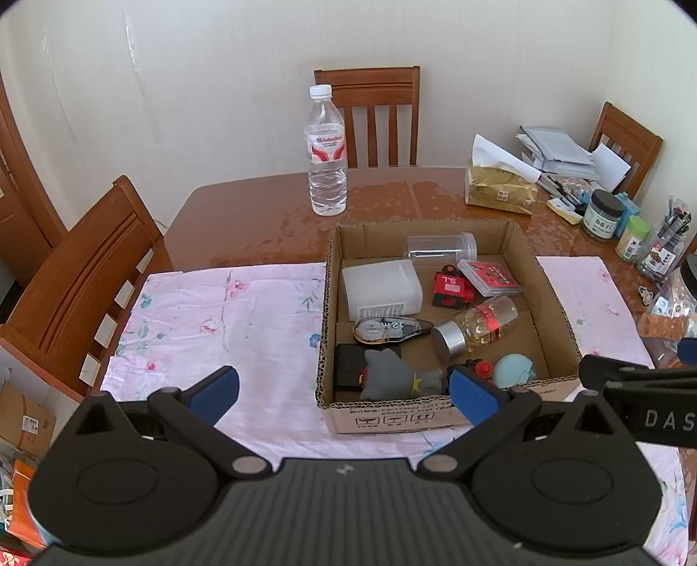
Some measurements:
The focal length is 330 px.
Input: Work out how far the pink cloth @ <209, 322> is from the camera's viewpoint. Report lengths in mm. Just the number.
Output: 402
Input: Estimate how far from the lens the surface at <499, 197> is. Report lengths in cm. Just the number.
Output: 51.4
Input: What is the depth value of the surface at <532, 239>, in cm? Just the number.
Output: 48.0
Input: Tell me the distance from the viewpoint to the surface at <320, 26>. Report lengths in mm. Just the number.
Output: 869
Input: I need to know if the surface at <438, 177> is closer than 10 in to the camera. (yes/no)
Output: no
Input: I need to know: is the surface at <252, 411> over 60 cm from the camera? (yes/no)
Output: no
